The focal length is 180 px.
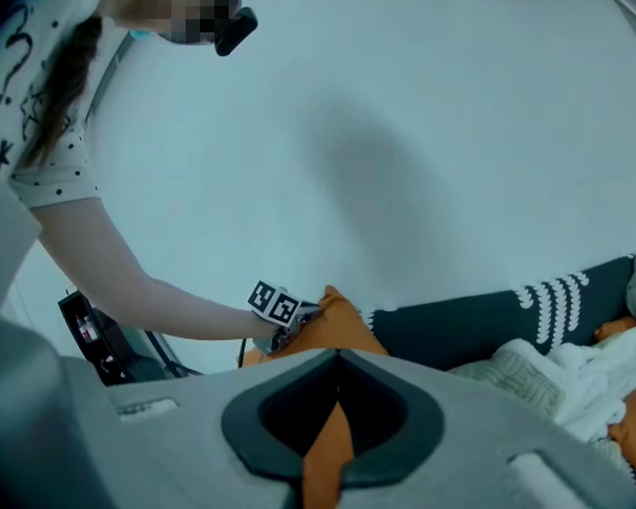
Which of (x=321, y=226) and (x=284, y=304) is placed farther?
(x=321, y=226)

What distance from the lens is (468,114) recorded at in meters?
0.275

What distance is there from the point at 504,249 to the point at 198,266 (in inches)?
41.77

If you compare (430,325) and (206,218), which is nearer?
(430,325)

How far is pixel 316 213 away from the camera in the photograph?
479 mm

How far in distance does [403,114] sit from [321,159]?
9.01 inches

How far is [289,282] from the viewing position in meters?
0.572

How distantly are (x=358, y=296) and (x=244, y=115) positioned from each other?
64.3 cm

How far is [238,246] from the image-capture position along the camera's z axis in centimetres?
59.9

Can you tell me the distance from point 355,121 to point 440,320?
54.5 centimetres

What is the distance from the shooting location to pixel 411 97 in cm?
31.3

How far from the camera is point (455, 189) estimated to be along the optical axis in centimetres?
34.4

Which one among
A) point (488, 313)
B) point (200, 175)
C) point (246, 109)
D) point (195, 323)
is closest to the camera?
point (195, 323)

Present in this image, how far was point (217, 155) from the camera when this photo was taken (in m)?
0.527

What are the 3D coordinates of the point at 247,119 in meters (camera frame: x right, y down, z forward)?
(-0.221, -0.403, 0.461)

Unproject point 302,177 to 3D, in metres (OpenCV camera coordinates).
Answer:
(-0.044, -0.204, 0.463)

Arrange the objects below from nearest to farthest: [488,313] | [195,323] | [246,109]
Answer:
[195,323], [488,313], [246,109]

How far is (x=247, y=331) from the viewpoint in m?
0.317

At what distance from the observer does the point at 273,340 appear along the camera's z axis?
1.242 feet

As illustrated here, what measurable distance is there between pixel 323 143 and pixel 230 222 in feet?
1.270

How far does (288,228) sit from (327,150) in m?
0.237

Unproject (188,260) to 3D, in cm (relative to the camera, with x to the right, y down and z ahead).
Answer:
(-56.7, 2.4, 71.8)
